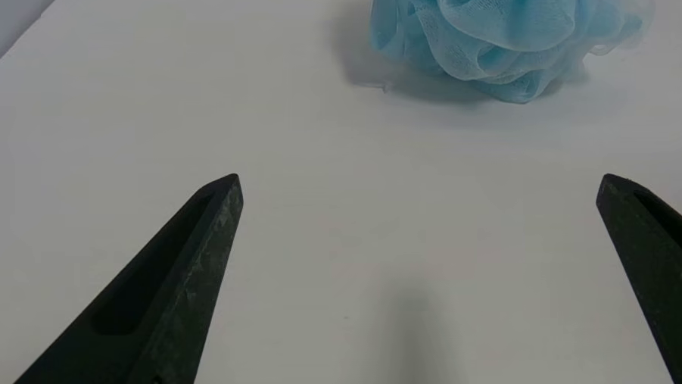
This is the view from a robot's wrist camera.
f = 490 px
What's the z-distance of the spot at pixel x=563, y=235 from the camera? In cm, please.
Maybe 21.7 cm.
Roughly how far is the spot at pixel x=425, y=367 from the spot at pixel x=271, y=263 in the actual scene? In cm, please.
About 7.8 cm apart.
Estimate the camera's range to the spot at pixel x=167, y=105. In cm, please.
The camera is 28.8 cm from the spot at pixel x=167, y=105.
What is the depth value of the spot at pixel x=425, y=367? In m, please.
Approximately 0.178 m.
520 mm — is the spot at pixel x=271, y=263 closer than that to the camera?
yes
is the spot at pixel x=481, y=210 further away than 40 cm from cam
no
